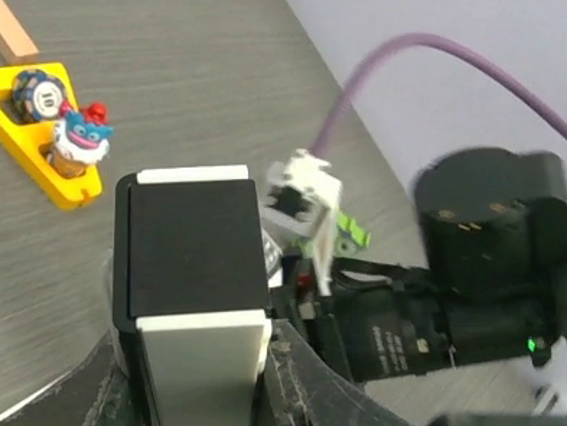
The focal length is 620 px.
The real-world distance between the point at 279,197 and the point at 253,231 is approximately 9.8 inches.
Measured from the camera, the point at 449,188 is 12.2 inches away.
The camera sees the point at 207,374 at a depth of 3.9 inches.
For the point at 253,231 versus the point at 279,197, closer to the camera is the point at 253,231.
The 3D distance between the point at 284,130 and the point at 248,267 comes to 25.2 inches.
The straight-line distance between the point at 120,390 and the point at 207,374 is 0.6 inches.
Looking through the camera, the point at 120,390 is about 3.6 inches away.
